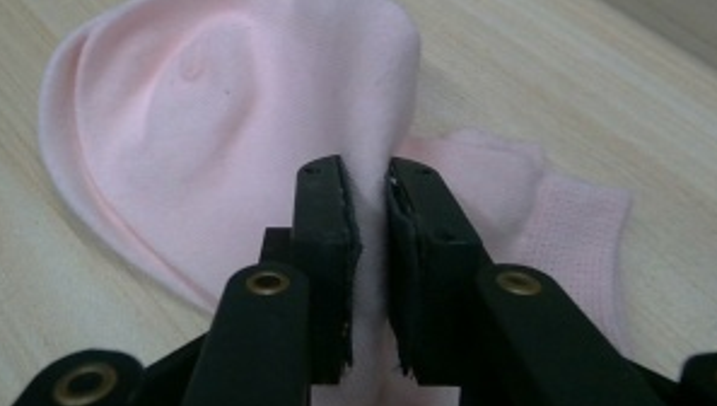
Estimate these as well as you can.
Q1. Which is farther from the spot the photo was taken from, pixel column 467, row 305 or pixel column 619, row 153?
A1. pixel column 619, row 153

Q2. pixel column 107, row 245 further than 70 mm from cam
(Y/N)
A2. Y

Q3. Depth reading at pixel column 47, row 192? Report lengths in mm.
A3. roughly 137 mm

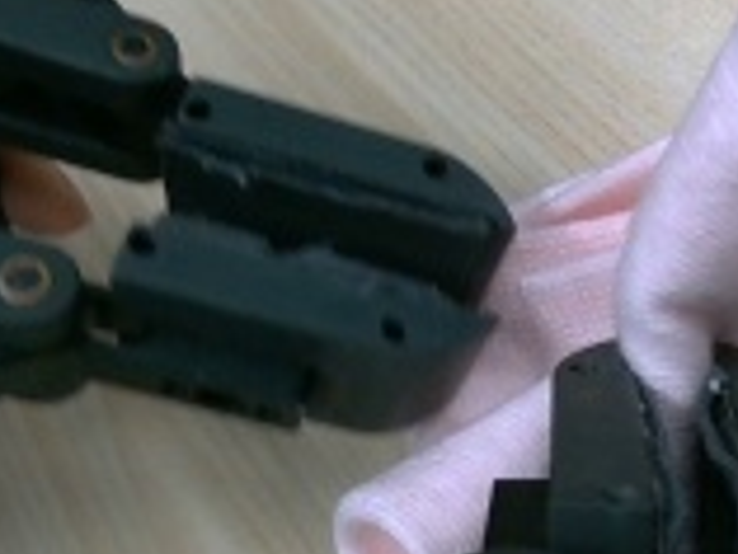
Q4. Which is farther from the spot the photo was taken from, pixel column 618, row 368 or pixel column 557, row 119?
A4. pixel column 557, row 119

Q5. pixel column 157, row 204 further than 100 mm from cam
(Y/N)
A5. Y

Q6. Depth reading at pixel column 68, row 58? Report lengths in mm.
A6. roughly 121 mm

